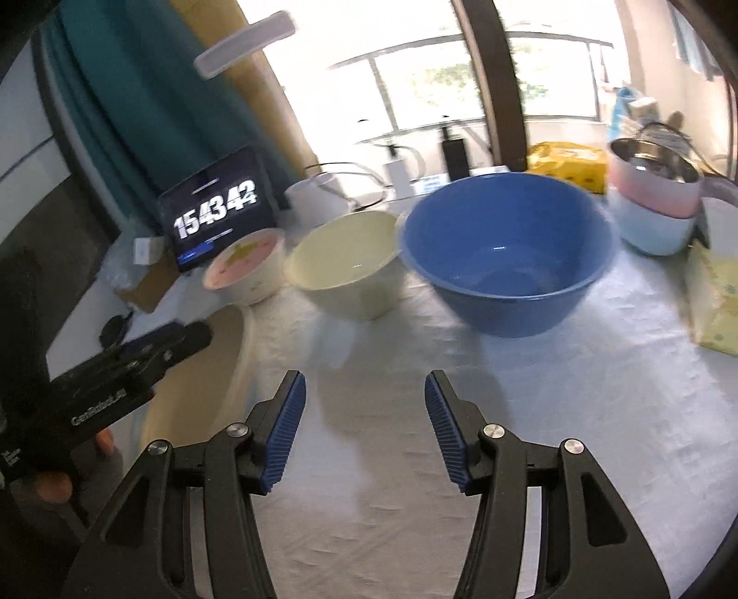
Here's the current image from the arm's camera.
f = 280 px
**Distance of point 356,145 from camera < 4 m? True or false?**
True

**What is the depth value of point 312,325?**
Around 0.287 m

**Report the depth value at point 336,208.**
Around 0.417 m

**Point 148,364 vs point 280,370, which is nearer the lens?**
Point 148,364

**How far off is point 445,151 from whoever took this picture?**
Around 0.320 m

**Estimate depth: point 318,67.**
Around 1.408 m

